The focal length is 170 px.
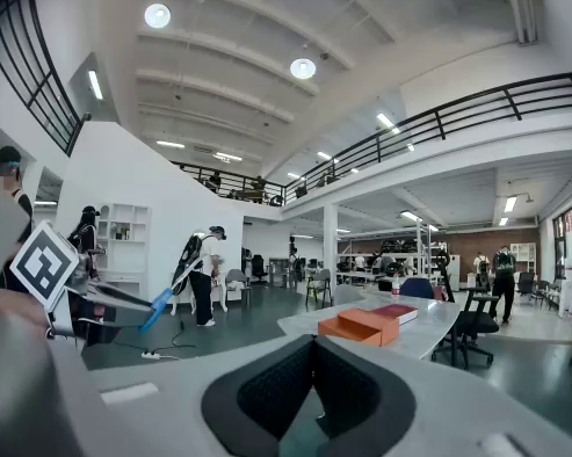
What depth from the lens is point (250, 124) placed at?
646.7cm

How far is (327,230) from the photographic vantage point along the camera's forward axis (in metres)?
4.075

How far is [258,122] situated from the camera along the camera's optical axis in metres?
6.353

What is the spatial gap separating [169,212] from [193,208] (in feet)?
1.567

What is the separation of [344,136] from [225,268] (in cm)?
587.8

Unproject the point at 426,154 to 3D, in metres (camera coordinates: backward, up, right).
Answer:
(-2.105, 1.214, 2.089)

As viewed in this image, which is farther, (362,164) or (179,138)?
(179,138)

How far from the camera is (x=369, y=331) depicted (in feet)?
1.821

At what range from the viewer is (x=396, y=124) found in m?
2.794

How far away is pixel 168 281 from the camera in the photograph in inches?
118.40

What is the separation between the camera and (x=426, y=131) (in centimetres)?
230.9

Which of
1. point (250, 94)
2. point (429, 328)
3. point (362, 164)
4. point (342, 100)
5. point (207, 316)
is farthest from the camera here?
point (250, 94)

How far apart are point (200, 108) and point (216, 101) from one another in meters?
0.679

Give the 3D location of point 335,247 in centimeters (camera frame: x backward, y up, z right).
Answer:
(-398.8, -44.2, 116.7)

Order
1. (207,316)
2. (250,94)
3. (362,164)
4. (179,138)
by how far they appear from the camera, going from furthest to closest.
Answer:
(179,138) → (250,94) → (362,164) → (207,316)

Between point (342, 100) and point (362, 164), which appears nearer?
point (362, 164)

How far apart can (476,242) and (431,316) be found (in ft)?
21.326

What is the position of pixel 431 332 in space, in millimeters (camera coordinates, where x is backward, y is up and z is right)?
(-521, -448, 623)

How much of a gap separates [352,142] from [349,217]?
3.106 metres

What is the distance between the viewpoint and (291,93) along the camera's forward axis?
5.198 m

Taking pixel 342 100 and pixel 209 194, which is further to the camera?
pixel 342 100

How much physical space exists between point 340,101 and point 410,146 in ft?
9.216

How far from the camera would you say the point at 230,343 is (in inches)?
74.24
